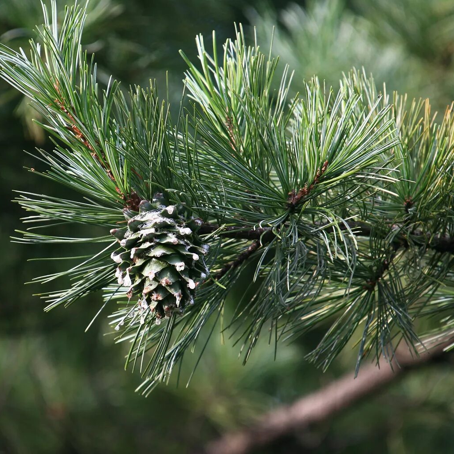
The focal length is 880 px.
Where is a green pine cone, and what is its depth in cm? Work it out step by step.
Position in the image: (160, 256)
Edges: (154, 195), (166, 315)
Span in the image = sqrt((166 - 154)^2 + (315 - 195)^2) = 121 px
Physical span ≈ 10.0 cm
Distance from the camera = focal length * physical span / span in the image = 880 * 10.0 / 121 = 72.7 cm
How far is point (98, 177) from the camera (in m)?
0.752
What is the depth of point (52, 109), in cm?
74.0
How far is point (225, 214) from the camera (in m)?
0.777
